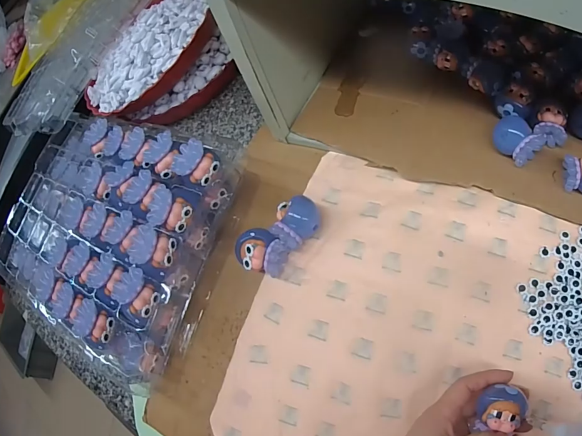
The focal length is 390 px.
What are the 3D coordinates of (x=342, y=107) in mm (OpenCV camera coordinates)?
(54, -127, 431)

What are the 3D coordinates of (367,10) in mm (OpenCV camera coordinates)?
(87, -302, 493)

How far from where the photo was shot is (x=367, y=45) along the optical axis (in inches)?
18.39

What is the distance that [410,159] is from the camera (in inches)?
15.09

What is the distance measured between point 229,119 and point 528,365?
0.45 m

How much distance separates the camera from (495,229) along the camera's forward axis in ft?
1.09

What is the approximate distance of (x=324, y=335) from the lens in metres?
0.34

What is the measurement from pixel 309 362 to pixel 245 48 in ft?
0.95

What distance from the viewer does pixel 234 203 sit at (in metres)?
0.43

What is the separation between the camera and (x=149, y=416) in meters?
0.37

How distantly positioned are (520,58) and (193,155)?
371 millimetres

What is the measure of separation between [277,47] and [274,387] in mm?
325

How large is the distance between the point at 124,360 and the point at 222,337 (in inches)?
4.29

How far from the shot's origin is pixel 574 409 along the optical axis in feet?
0.79

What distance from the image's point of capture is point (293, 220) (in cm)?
36.6

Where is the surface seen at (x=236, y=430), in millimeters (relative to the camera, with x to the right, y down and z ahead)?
(-66, 200, 335)

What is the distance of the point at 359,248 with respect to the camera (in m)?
0.37
